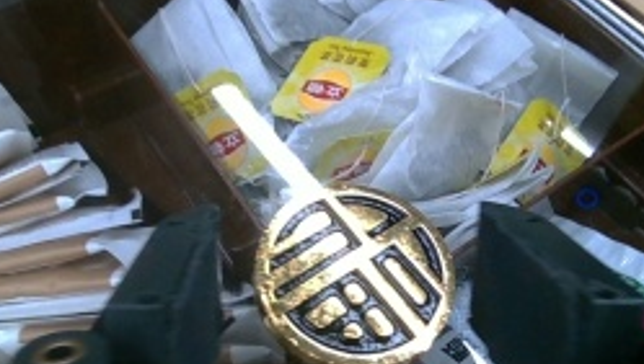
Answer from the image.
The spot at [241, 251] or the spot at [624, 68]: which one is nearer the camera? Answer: Going with the spot at [241, 251].
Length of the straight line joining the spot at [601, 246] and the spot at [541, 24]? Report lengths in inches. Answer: approx 2.9 in
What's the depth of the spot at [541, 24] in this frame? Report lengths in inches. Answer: I'd estimate 7.2 in.
